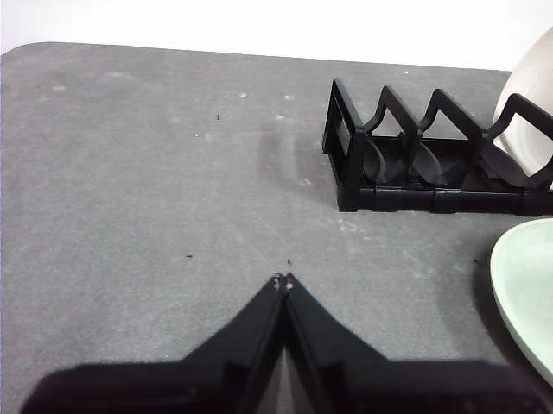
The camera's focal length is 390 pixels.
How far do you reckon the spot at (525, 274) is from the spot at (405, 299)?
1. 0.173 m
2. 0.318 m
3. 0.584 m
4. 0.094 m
4.
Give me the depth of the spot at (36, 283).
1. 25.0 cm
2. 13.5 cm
1.
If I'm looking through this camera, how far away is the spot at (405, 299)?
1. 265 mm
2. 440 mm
1.
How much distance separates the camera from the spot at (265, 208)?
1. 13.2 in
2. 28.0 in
1.
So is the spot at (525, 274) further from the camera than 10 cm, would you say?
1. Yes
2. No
1.
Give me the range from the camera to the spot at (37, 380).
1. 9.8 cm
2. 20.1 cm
2.
